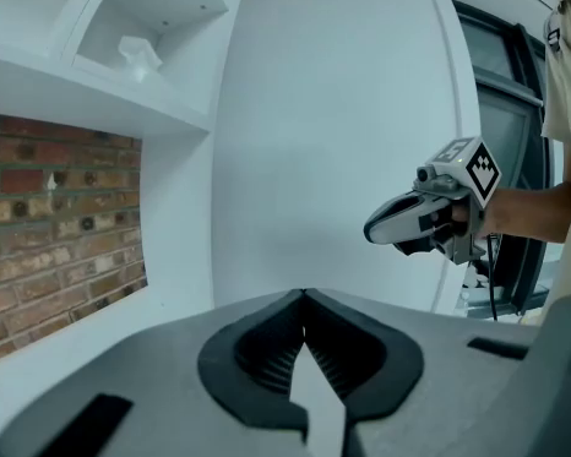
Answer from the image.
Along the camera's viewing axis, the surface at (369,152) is 563 mm out.
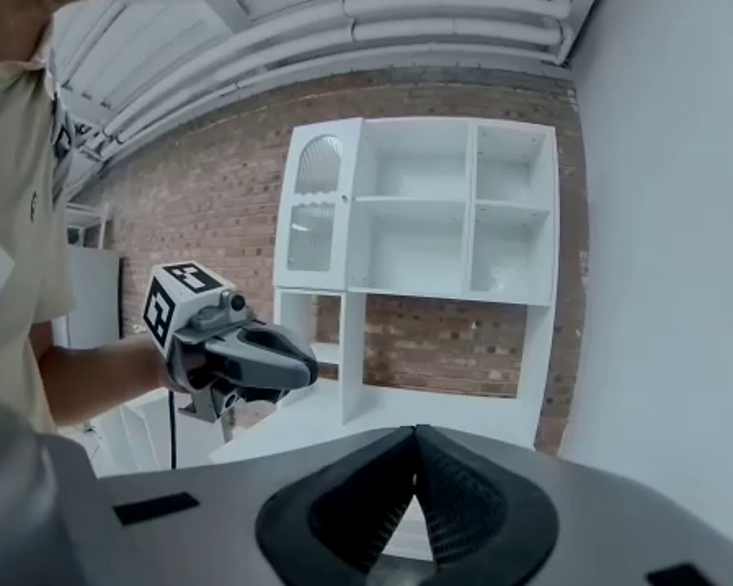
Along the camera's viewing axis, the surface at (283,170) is 1304 mm out.
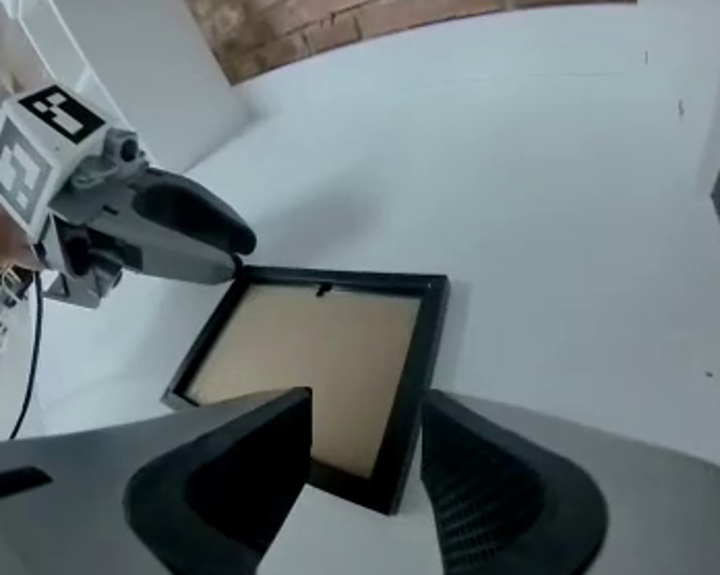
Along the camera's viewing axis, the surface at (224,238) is 243 mm out.
